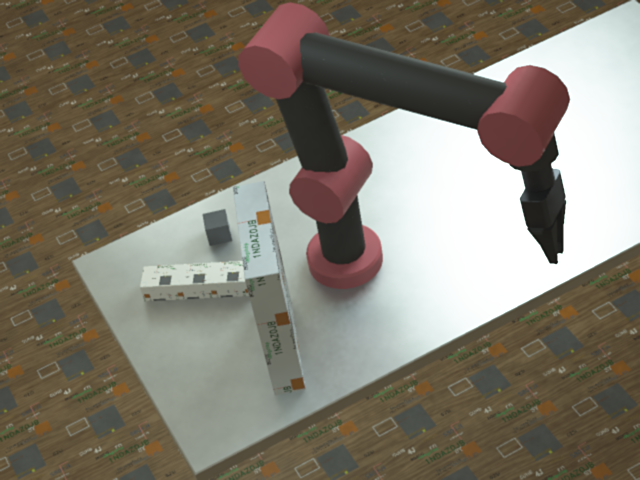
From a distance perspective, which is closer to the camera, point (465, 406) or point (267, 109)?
point (465, 406)

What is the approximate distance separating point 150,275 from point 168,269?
32 mm

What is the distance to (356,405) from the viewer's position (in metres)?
3.140

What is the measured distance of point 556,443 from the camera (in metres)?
2.998

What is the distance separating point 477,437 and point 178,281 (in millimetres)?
1026

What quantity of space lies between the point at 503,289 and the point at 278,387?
40.7 centimetres

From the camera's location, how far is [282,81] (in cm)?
197.5

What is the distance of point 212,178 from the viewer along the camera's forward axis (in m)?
3.730

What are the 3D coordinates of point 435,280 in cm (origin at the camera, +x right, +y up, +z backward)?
(19.2, -6.7, -225.8)

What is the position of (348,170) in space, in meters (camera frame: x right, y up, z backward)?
(0.045, 0.109, -2.132)

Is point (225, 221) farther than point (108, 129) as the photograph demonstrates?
No

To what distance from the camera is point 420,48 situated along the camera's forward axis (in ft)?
13.110

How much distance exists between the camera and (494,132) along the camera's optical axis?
188.2cm

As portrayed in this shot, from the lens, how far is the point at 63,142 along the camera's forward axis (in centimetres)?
391.7

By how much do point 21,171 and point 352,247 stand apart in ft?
6.101

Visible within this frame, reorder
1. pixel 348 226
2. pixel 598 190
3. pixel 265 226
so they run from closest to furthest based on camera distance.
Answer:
pixel 265 226 < pixel 348 226 < pixel 598 190

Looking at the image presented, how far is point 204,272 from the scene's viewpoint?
2288 mm
